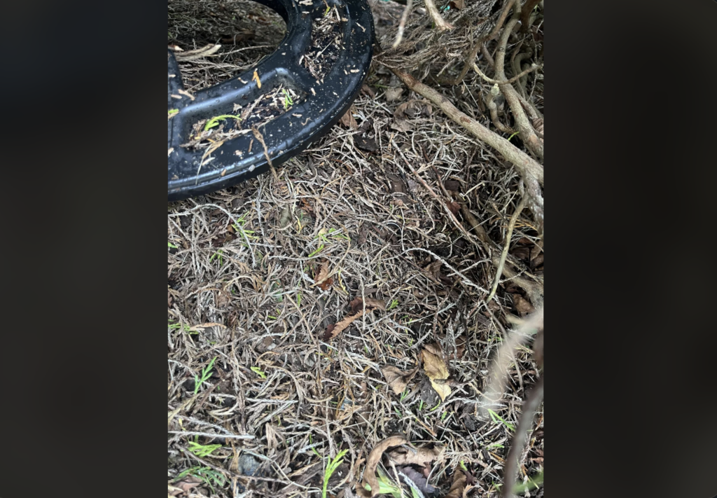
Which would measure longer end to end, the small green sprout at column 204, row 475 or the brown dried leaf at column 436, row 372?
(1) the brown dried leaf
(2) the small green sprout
(1) the brown dried leaf
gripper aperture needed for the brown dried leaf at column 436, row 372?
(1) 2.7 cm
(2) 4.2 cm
(1) 2.7 cm
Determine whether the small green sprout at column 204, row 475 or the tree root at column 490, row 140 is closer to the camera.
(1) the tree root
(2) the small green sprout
(2) the small green sprout
